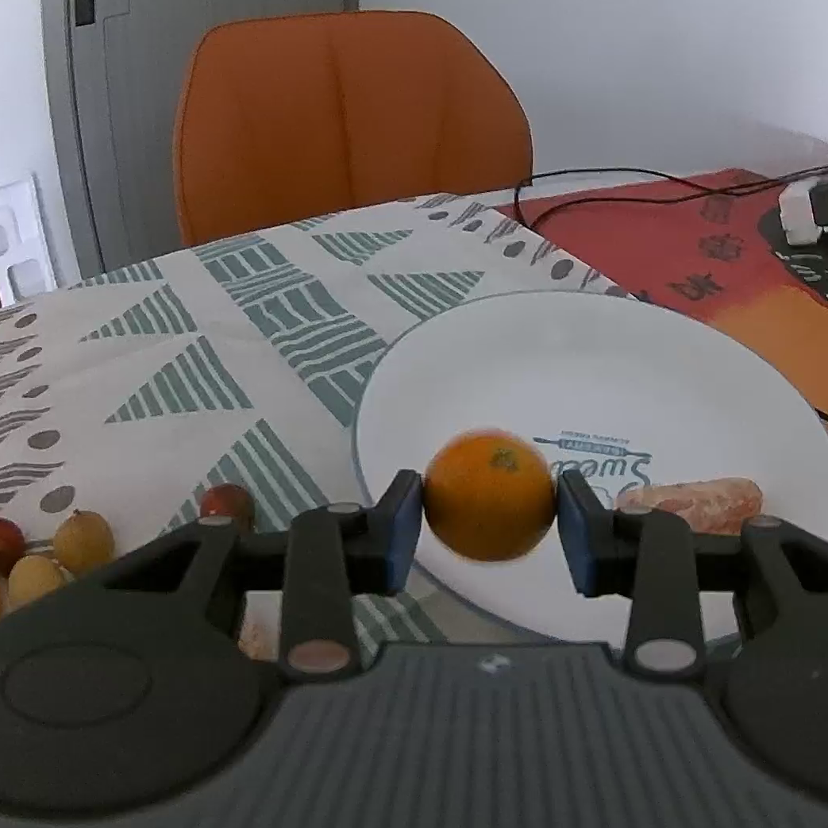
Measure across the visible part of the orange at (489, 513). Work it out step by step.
Physical size ≈ 3.4 cm
Edges: (489, 429), (489, 560)
Size in the image = 560 - 429 = 131 px
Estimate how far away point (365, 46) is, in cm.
68.2
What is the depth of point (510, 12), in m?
1.04
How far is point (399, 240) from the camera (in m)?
0.43
